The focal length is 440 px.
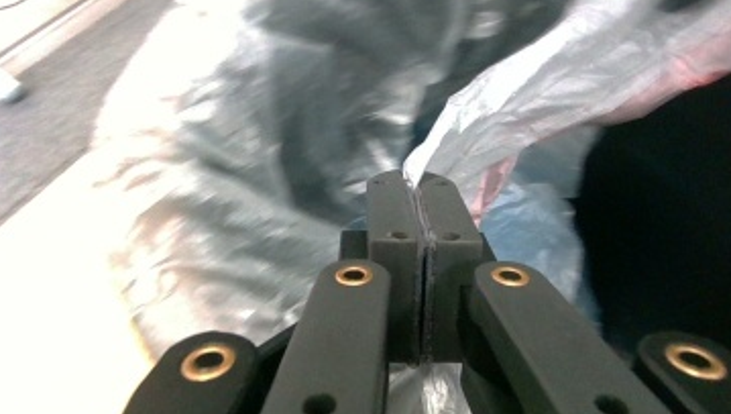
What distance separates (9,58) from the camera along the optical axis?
4.872ft

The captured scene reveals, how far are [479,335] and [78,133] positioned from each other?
1.532 metres

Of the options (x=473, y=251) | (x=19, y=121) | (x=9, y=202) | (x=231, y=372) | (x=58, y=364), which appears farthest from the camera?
(x=19, y=121)

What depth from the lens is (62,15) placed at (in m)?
1.591

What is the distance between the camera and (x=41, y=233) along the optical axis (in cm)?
44.8

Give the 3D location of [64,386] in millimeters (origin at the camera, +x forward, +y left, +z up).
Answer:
(374, 254, -151)

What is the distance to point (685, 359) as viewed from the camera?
0.061 metres

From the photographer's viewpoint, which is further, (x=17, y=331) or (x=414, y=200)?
(x=17, y=331)

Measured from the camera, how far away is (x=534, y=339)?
6.3 centimetres

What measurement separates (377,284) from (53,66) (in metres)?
1.777

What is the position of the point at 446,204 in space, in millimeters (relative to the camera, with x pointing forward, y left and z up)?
(102, -19, 0)

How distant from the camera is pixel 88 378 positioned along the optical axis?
37.6 cm

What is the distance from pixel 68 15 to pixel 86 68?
0.956 feet

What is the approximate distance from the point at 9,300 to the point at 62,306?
5.1 cm

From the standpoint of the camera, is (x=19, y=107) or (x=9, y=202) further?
(x=19, y=107)

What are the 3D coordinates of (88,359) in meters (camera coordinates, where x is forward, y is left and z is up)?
(0.384, 0.239, -0.133)

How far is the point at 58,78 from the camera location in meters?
1.439

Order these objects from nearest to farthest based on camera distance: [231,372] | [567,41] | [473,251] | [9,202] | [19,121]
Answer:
1. [231,372]
2. [473,251]
3. [567,41]
4. [9,202]
5. [19,121]

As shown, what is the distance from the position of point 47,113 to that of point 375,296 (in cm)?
163.7

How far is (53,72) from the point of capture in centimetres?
145.2

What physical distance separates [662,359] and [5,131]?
5.571 feet

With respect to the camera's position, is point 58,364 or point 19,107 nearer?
point 58,364

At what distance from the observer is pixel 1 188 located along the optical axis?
48.51 inches
